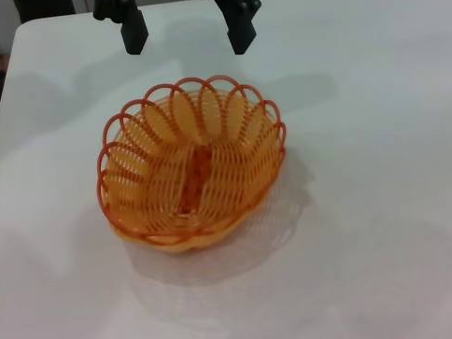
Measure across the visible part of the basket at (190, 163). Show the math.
Real span ~ 15.4 cm
Edge pixels: (98, 163), (281, 163)
Span in the image = 281 - 98 = 183 px
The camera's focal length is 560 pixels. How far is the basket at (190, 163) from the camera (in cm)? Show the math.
Depth = focal length * real span / span in the image = 560 * 15.4 / 183 = 47.1 cm
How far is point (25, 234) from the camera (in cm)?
42.5
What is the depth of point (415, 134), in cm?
51.3
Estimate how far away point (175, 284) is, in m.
0.385
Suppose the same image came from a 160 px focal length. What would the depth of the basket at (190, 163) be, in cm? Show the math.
Depth = focal length * real span / span in the image = 160 * 15.4 / 183 = 13.5 cm
